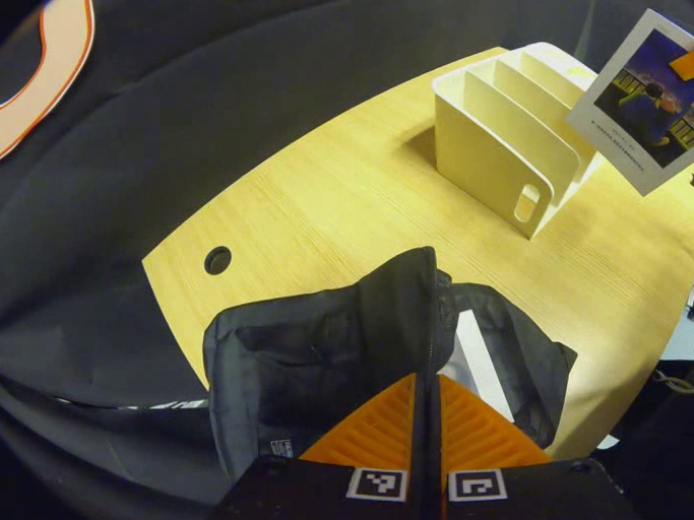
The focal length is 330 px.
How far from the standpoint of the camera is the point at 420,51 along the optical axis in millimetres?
570

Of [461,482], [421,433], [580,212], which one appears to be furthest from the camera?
[580,212]

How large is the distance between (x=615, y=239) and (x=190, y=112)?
0.727 m

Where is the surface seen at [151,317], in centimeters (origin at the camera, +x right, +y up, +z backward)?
(-43.0, -13.7, -60.3)

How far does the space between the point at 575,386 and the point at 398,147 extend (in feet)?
1.794

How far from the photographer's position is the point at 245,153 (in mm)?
554

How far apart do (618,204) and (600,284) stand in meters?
0.204

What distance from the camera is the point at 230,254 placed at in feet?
1.736

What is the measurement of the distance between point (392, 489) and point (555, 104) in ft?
1.901

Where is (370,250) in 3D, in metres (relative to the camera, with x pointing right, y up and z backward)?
(0.035, 0.016, -0.484)

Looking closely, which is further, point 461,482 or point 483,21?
point 483,21

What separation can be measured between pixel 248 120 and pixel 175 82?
0.555 feet

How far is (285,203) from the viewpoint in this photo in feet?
1.819

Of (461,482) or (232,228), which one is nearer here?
(461,482)

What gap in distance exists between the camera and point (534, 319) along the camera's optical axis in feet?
1.278

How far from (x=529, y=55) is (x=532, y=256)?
0.425m

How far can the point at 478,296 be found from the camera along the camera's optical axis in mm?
373

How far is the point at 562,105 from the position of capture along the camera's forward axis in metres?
0.379

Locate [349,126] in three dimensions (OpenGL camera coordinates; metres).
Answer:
(-0.007, 0.309, -0.617)

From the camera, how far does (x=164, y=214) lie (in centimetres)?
52.7

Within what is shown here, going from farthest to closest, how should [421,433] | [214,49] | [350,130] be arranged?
[350,130] → [214,49] → [421,433]

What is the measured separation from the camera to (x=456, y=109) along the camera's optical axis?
1.204 feet

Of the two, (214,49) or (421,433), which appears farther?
(214,49)
